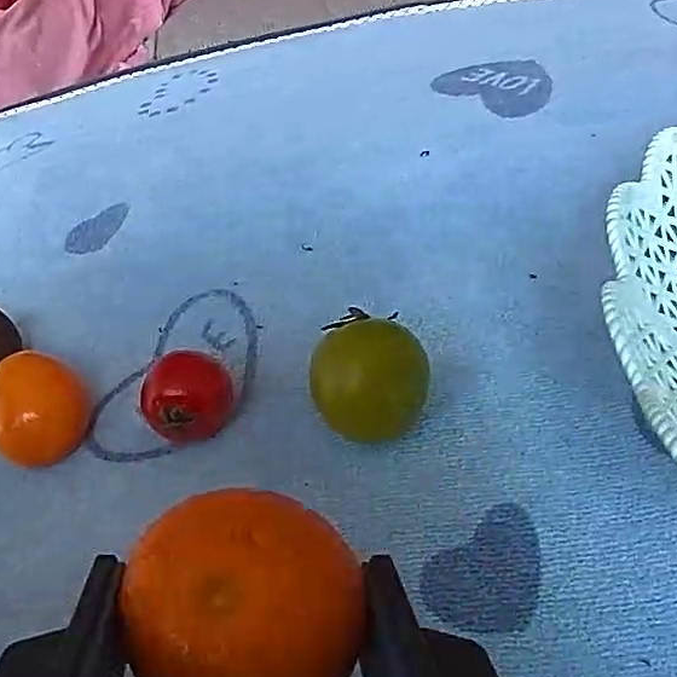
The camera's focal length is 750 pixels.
Measured along the camera's axes, the move that sends the green tomato @ x=369, y=366 to where the red tomato @ x=187, y=388 is comes to 5.0 cm to the left, 0.6 cm down and 2.6 cm forward.
If the robot picked up the fruit @ x=242, y=601, it would carry it to the green tomato @ x=369, y=366 by moving it to the right in the frame.
Vertical direction in the photo, the red tomato @ x=187, y=388 to the fruit @ x=242, y=601: down.
